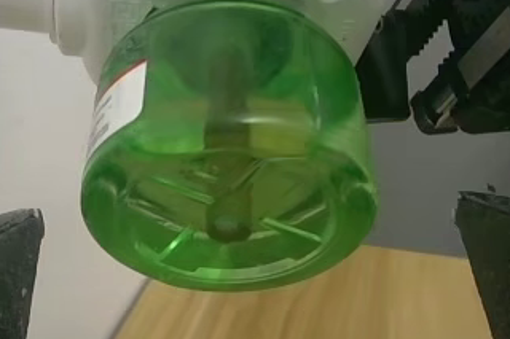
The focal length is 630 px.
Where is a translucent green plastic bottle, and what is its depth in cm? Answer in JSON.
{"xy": [228, 175], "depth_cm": 9.6}
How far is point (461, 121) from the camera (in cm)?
14.0
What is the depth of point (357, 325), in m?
0.465
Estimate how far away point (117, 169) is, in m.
0.097
